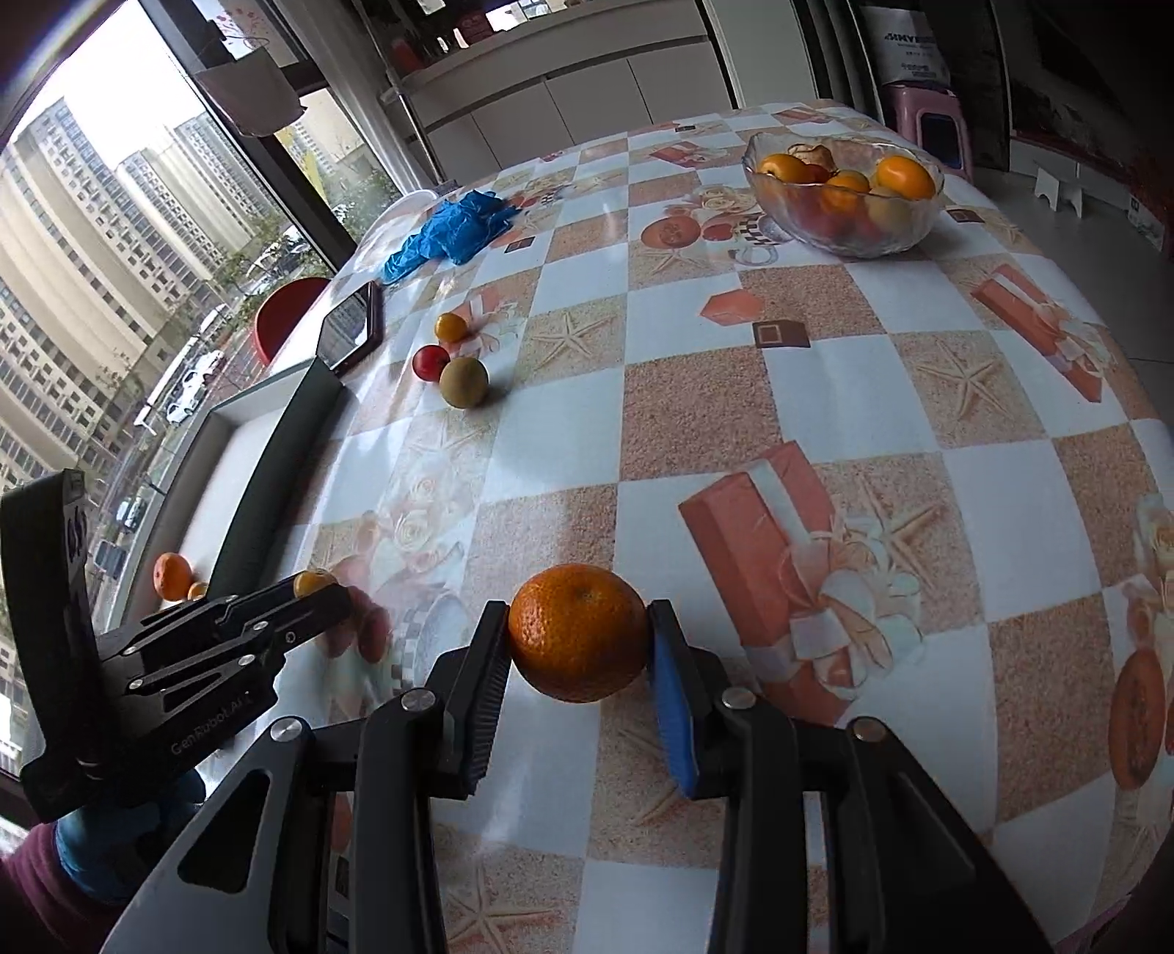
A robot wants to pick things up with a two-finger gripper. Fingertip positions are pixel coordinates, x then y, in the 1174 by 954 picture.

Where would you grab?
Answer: [[452, 423], [493, 363]]

